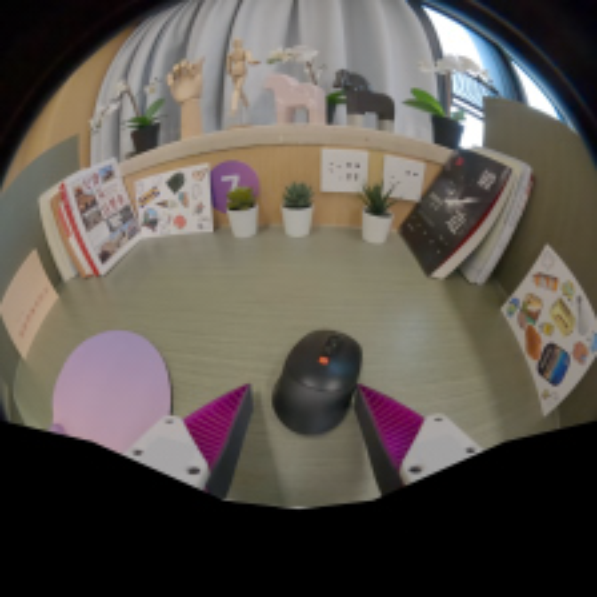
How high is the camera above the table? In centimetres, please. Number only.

20.0

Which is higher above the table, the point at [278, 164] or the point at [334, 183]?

point at [278, 164]

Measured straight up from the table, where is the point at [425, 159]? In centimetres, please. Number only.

17.2

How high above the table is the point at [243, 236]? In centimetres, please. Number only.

0.0

